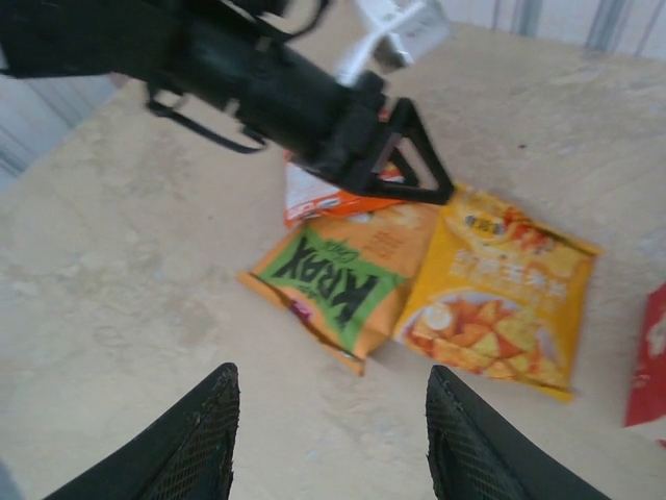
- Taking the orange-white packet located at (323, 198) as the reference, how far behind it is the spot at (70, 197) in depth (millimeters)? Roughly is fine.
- Roughly 145 mm.
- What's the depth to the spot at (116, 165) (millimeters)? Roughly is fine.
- Roughly 555 mm.
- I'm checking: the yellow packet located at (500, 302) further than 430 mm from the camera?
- No.
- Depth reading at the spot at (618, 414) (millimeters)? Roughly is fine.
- Roughly 285 mm.
